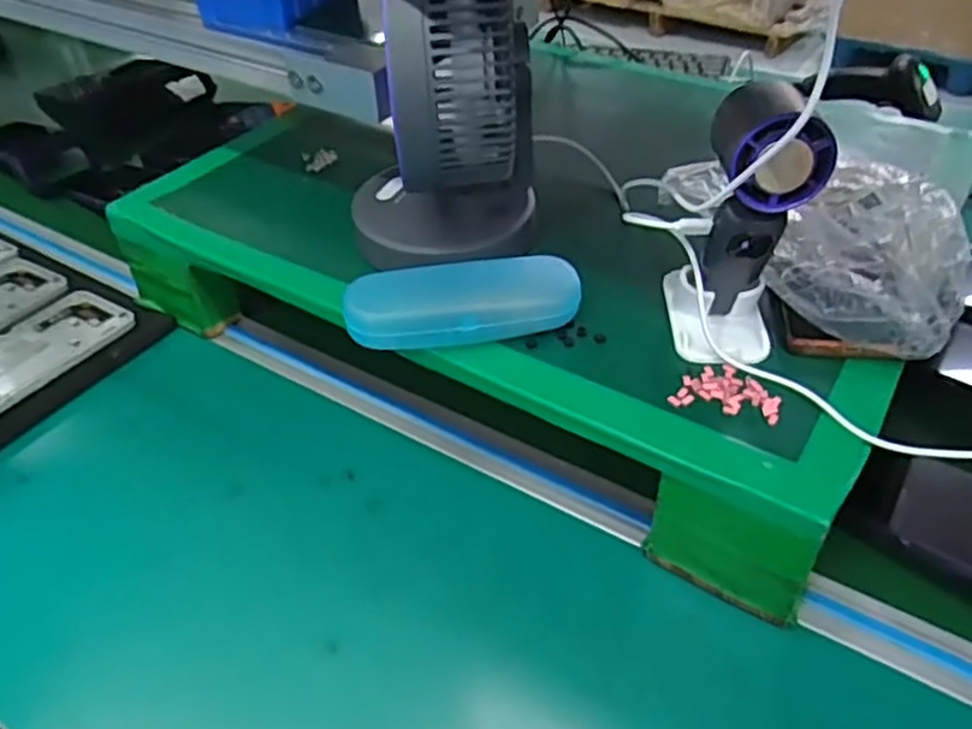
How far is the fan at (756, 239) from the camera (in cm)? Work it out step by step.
Endpoints: (791, 84), (704, 364)
Real span ≈ 17.4 cm
Span in pixels = √((791 − 704)² + (364 − 84)²) = 293 px
Focal length ≈ 770 px
Depth = focal length × real span ÷ span in pixels = 770 × 17.4 ÷ 293 = 45.7 cm
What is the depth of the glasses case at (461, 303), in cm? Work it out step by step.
Endpoints: (342, 315), (581, 288)
Real span ≈ 15.8 cm
Span in pixels = √((581 − 342)² + (315 − 288)²) = 241 px
Depth = focal length × real span ÷ span in pixels = 770 × 15.8 ÷ 241 = 50.5 cm
